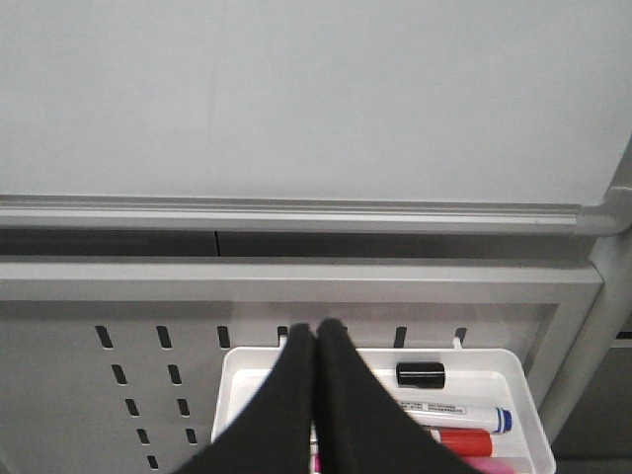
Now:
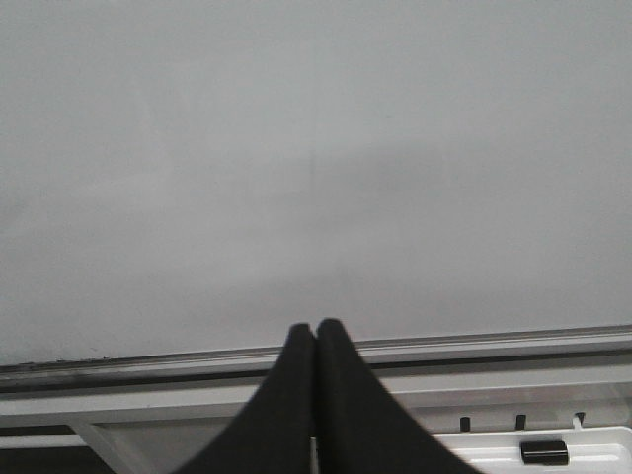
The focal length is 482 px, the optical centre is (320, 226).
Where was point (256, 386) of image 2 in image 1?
[98, 263]
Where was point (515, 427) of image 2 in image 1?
[394, 344]
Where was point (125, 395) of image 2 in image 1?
out of view
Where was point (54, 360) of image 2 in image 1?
out of view
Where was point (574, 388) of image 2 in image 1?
[459, 287]
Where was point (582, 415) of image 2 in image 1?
[463, 332]
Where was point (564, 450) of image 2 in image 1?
[441, 372]
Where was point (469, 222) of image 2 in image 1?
[373, 26]
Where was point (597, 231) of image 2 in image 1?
[510, 63]
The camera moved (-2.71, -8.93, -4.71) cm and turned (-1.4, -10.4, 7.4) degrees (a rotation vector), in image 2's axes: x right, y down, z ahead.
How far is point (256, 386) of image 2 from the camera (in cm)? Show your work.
In image 1: (98, 263)
Lens distortion: small
Without the rotation = (98, 263) rotated by (1.4, 10.4, -7.4) degrees = (202, 270)
Shift in y = 270 − 386 = -116 px
Pixels from centre = 270 − 226 = 44 px
Depth = (focal length × move down − pixels from centre × move ahead) ÷ shift = (482 × (-8.93) − 44 × (-4.71)) ÷ (-116) = (-4304.26 − (-207.24)) ÷ (-116) = -4097.02 ÷ (-116) = 35.3 cm
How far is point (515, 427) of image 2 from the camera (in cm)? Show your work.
In image 1: (394, 344)
Lens distortion: small
Without the rotation = (394, 344) rotated by (1.4, 10.4, -7.4) degrees = (501, 320)
Shift in y = 320 − 427 = -107 px
Pixels from centre = 320 − 226 = 94 px
Depth = (focal length × move down − pixels from centre × move ahead) ÷ shift = (482 × (-8.93) − 94 × (-4.71)) ÷ (-107) = (-4304.26 − (-442.74)) ÷ (-107) = -3861.52 ÷ (-107) = 36.1 cm
